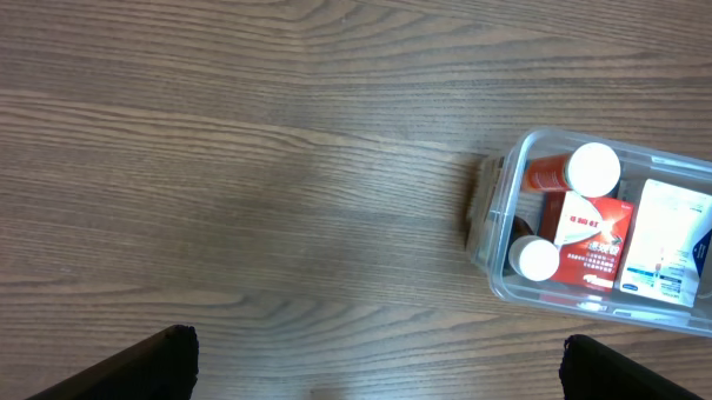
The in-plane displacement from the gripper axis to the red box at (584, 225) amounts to 19 centimeters to the right and 9 centimeters down.
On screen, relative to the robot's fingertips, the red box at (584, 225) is higher.
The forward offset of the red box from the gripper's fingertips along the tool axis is 24 centimeters.
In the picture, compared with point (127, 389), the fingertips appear higher.
